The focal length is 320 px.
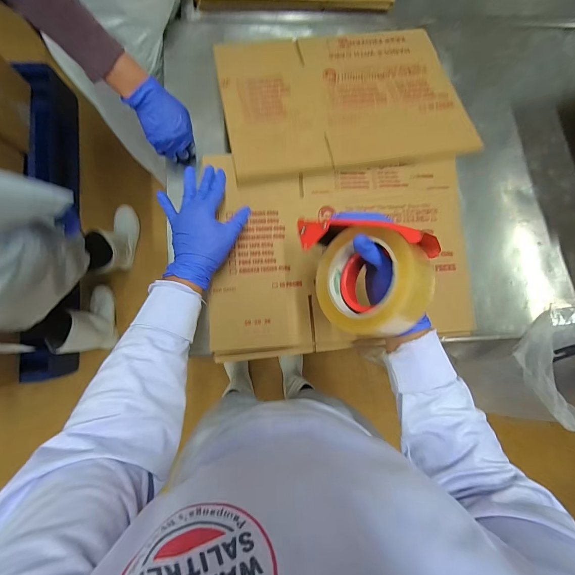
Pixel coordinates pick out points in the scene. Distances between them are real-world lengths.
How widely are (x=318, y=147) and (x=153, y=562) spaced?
528 mm

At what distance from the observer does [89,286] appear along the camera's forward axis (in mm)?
1236

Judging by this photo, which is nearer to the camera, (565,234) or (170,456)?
(170,456)

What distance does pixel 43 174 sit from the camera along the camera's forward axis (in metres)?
1.19

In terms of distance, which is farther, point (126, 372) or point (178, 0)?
point (178, 0)

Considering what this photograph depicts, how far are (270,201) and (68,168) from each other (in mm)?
1224

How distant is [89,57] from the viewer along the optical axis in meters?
0.47

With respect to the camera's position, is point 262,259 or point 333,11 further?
point 333,11

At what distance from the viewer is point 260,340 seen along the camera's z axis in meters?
0.49

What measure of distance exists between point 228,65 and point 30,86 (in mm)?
1055

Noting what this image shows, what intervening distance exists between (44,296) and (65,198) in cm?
31.1

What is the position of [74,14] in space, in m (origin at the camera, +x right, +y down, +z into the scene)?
(-0.291, -0.373, 0.433)

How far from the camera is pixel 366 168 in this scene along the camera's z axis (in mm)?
529

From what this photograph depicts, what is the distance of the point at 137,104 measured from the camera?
510mm

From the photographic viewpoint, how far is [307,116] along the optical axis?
54.2 cm

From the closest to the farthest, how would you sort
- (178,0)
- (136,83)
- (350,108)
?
1. (136,83)
2. (350,108)
3. (178,0)

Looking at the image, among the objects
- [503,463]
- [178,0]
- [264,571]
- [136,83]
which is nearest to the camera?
[264,571]

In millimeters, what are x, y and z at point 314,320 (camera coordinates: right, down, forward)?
(42, 51, 499)

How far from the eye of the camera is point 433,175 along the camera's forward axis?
525 mm

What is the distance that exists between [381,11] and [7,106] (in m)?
1.19

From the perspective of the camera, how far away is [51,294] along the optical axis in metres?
0.77

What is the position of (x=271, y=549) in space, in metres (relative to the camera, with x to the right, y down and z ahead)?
(-0.009, 0.153, 0.185)

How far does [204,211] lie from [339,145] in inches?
10.48
